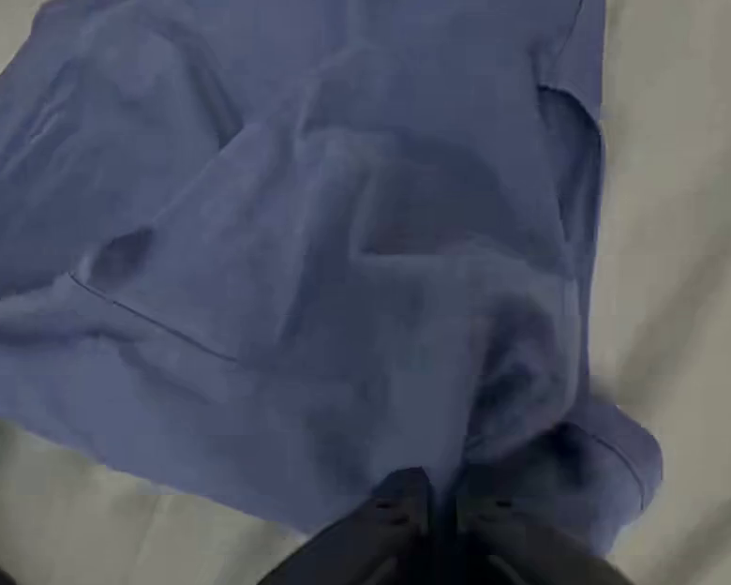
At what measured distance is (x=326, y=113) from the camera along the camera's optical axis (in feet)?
0.874

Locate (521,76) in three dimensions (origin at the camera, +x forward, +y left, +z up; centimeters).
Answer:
(23.1, -7.3, 10.3)

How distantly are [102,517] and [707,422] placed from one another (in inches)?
11.22

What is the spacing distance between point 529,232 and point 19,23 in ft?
2.385

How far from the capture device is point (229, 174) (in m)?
0.273

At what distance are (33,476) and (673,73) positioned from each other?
0.423m

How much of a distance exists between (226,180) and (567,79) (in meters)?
0.181

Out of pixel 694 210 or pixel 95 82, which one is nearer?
pixel 694 210

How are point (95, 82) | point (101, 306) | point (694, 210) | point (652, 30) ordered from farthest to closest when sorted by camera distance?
1. point (95, 82)
2. point (101, 306)
3. point (652, 30)
4. point (694, 210)

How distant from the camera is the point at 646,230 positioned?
19.9 centimetres

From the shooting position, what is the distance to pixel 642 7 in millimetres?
236

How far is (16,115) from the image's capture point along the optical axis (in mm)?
415

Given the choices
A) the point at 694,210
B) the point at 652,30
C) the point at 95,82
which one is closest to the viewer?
the point at 694,210

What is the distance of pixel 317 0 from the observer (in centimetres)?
31.3

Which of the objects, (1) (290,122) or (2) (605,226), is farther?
(1) (290,122)

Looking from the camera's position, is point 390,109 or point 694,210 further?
point 390,109

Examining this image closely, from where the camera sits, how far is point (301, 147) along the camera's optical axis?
263 millimetres

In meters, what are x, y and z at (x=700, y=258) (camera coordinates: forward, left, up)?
(0.187, -0.135, 0.012)

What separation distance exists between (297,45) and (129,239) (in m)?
0.153

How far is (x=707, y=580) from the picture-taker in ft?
0.487

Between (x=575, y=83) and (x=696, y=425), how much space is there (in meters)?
0.162

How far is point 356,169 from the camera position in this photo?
23.7 cm

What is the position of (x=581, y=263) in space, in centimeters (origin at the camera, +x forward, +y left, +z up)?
(20.1, -8.6, 1.1)
